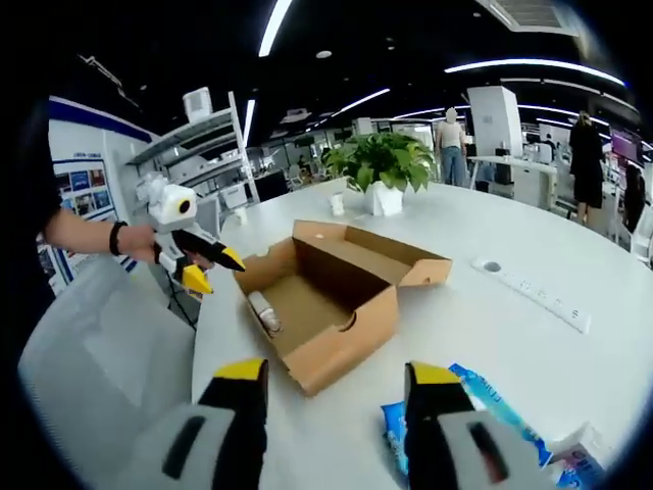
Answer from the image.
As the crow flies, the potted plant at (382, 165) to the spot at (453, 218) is 28 centimeters.
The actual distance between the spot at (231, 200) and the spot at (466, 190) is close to 220 centimeters.
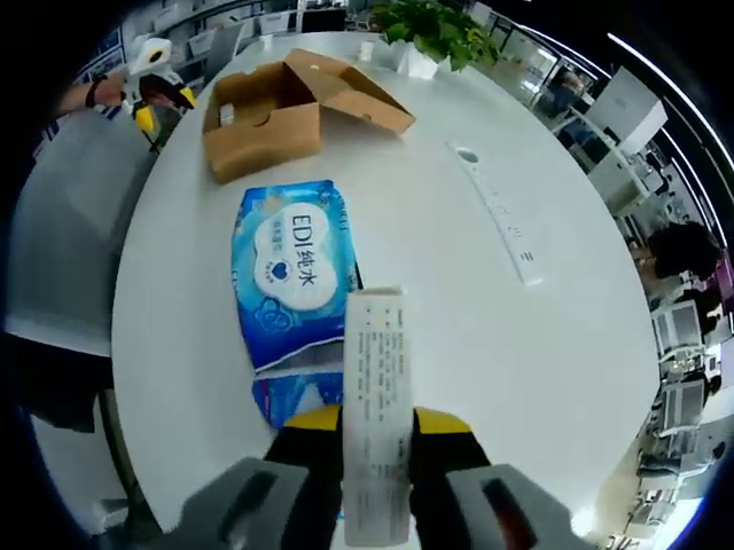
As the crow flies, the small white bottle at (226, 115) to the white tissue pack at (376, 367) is 49 centimeters.
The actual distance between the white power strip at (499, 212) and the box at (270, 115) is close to 35 centimeters.
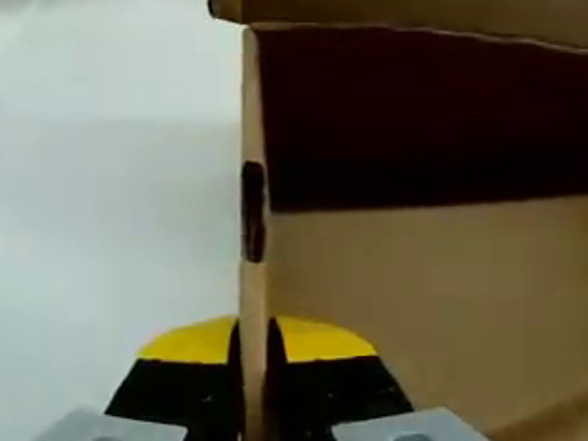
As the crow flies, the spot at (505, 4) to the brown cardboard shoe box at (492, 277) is 13 centimeters.
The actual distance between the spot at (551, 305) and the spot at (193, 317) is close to 18 centimeters.
